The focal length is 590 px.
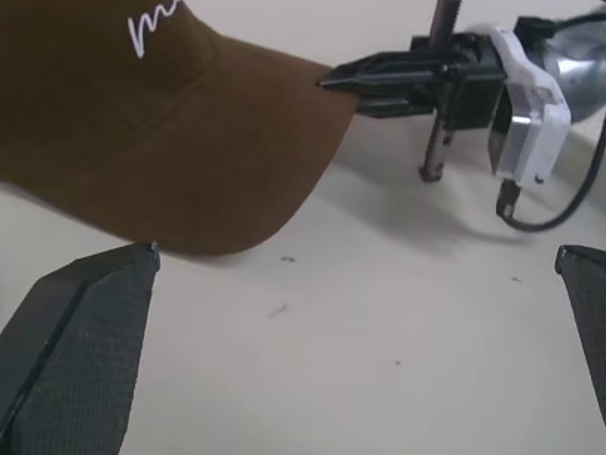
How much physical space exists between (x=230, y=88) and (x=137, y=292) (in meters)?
0.244

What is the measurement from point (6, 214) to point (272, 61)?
16.4 cm

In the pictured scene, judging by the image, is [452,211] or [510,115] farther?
[452,211]

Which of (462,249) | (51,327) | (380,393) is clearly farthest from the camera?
(462,249)

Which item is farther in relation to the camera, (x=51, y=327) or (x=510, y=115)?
(x=510, y=115)

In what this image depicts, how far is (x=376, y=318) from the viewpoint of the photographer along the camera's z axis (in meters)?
0.297

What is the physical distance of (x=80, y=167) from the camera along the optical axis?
0.977ft

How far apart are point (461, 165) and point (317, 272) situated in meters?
0.141

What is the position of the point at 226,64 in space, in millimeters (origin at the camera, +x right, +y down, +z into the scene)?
(-42, -90, 323)

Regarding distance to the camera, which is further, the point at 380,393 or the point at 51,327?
the point at 380,393

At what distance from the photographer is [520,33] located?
343 millimetres

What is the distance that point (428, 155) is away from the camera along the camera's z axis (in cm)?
35.4

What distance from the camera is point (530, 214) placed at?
37.1 cm

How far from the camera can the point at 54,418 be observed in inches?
2.55

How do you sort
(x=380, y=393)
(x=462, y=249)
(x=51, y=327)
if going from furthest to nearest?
1. (x=462, y=249)
2. (x=380, y=393)
3. (x=51, y=327)

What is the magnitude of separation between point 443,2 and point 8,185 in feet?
0.821

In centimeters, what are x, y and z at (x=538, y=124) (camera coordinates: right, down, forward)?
(11.3, -5.0, 27.9)

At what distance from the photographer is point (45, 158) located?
0.969ft

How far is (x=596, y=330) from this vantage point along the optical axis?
0.090 metres

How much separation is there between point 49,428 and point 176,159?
25.0 cm

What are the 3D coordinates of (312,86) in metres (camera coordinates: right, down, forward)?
(0.005, -0.079, 0.327)

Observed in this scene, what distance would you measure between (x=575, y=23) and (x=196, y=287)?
271 mm

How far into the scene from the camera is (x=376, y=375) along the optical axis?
27.6cm
